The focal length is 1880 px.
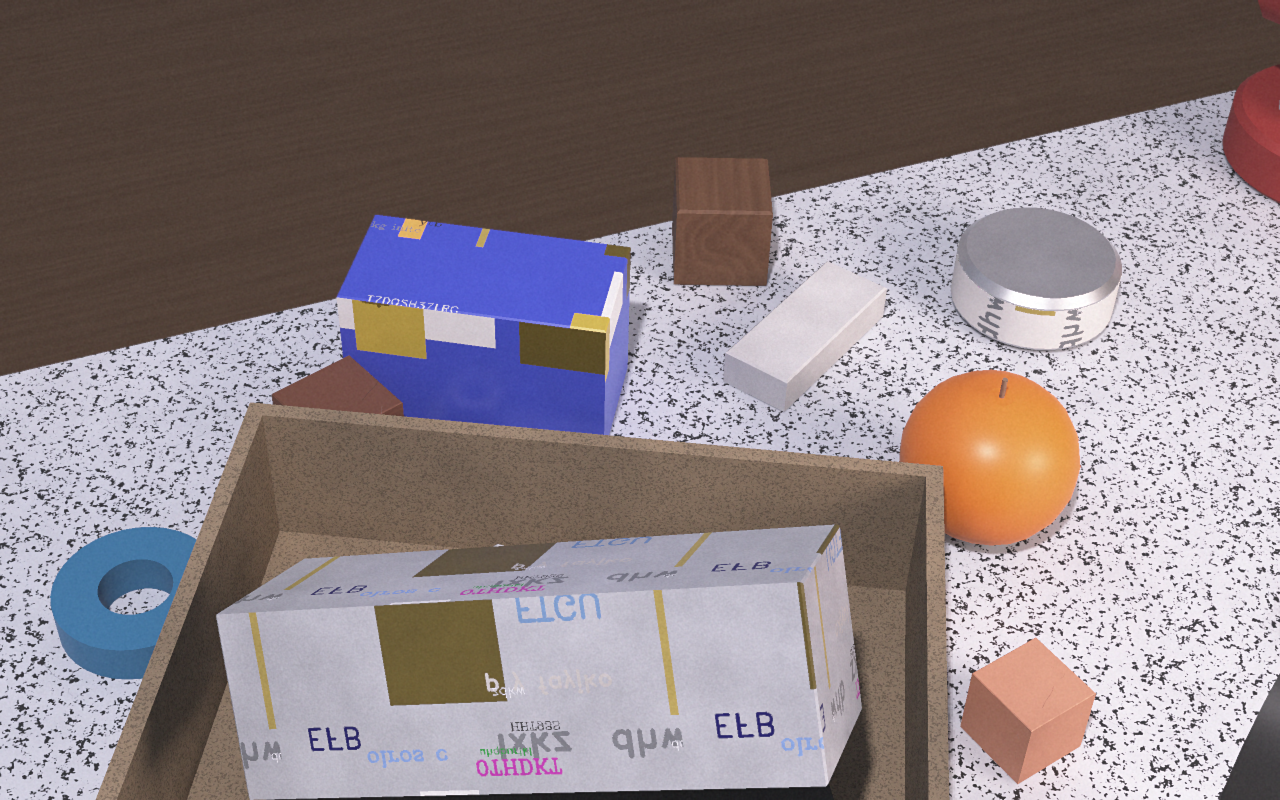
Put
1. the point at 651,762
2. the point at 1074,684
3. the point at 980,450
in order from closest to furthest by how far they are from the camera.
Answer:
the point at 651,762, the point at 1074,684, the point at 980,450

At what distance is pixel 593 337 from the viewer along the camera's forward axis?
855 mm

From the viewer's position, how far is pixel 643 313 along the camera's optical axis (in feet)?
3.23

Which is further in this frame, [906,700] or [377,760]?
[906,700]

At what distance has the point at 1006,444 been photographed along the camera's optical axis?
816 millimetres

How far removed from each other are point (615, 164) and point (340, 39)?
48.3 centimetres

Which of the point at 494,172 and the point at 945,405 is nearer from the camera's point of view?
the point at 945,405

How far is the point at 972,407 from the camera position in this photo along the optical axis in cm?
82.7

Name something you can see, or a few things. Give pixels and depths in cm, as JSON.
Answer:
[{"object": "block", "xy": [721, 221], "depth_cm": 97.2}]

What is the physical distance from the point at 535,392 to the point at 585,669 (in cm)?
28.2

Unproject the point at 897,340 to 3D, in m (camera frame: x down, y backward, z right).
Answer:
(-0.031, -0.972, 0.134)

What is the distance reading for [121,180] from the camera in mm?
2366

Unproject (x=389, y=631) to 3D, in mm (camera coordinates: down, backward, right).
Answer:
(79, -637, -85)

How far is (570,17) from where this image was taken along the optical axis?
268.4cm

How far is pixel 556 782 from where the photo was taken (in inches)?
24.83

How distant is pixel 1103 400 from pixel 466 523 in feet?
1.09

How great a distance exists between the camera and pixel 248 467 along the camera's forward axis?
79.4 cm

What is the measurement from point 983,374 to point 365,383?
0.28 meters
